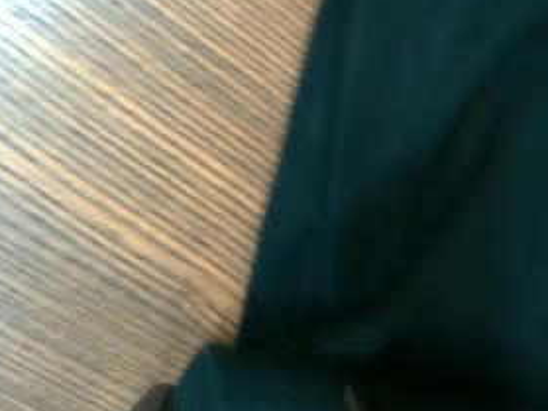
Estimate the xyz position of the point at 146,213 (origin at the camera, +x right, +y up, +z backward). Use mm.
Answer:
(-33, -2, -164)

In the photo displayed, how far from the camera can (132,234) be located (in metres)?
0.165

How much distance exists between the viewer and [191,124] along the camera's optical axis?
163mm

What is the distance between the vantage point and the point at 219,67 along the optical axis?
6.37 inches

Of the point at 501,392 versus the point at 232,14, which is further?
the point at 501,392

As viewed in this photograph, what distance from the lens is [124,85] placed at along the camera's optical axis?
159 millimetres

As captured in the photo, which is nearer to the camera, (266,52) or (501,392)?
(266,52)

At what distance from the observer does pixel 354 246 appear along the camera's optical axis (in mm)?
172

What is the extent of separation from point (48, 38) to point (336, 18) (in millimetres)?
72

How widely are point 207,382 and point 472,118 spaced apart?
0.327 feet

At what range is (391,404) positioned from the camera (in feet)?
0.592

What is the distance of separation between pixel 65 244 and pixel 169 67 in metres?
0.052

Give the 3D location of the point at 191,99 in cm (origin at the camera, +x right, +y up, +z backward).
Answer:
(-2.1, 2.7, -16.2)

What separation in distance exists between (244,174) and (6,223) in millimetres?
61

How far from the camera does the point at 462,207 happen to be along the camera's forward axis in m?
0.174

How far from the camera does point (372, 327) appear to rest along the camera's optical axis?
17.4 cm

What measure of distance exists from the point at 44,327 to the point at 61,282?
1.3 centimetres

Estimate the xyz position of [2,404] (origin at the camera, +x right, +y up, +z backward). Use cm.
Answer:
(-7.1, -5.2, -16.6)

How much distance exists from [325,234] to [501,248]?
0.050 metres

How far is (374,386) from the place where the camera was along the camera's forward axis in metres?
0.178

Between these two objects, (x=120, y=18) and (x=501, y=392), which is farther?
(x=501, y=392)
